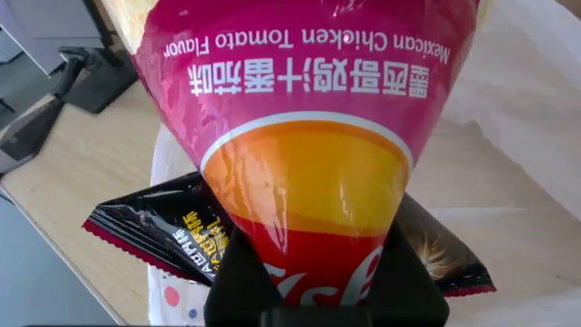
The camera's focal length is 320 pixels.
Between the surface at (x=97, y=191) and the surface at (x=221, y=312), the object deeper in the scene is the surface at (x=97, y=191).
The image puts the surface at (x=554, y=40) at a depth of 0.158 metres.
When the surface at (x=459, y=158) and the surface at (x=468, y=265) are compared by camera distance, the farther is the surface at (x=459, y=158).
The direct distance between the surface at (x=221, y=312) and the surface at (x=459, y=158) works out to 0.246 metres.
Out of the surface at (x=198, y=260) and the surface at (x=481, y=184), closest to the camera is the surface at (x=198, y=260).
